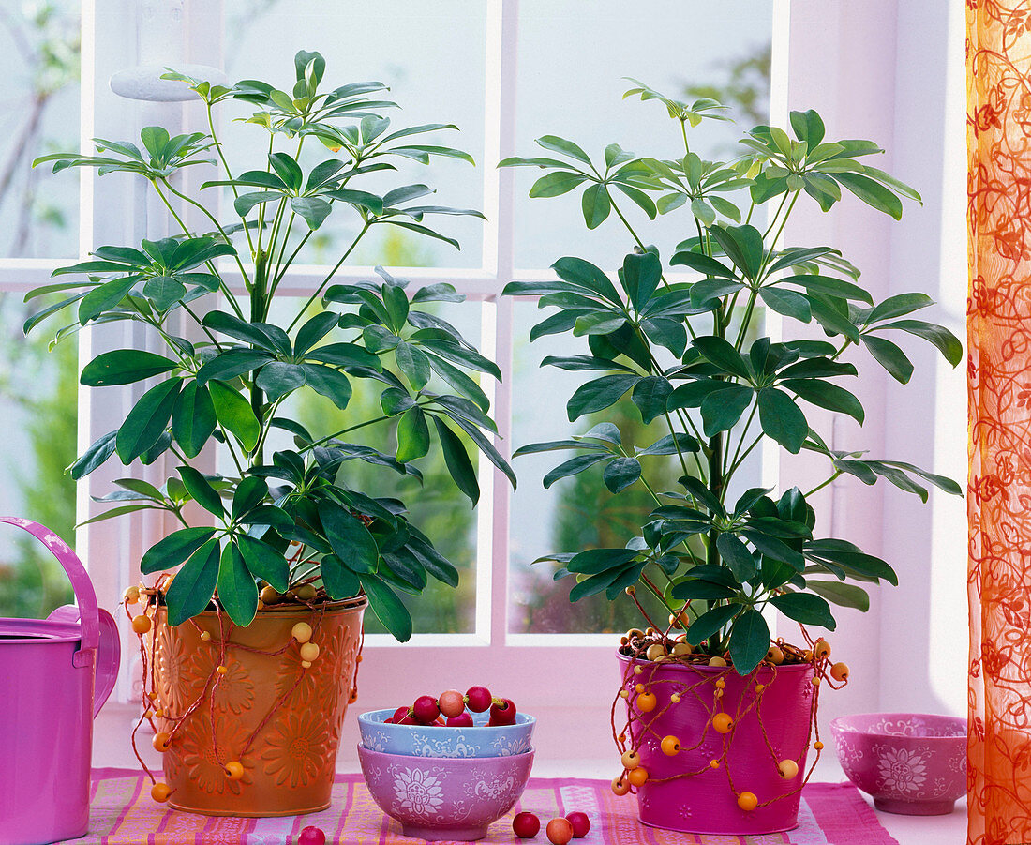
**The orange metal pot located at (255,708) — how wide is it in reality?**
16.7 centimetres

**How long does the light blue bowl located at (446,737) measure from end to end?**
12.3 centimetres

**How broad is the pink metal pot located at (729,749)?**
13.3 centimetres

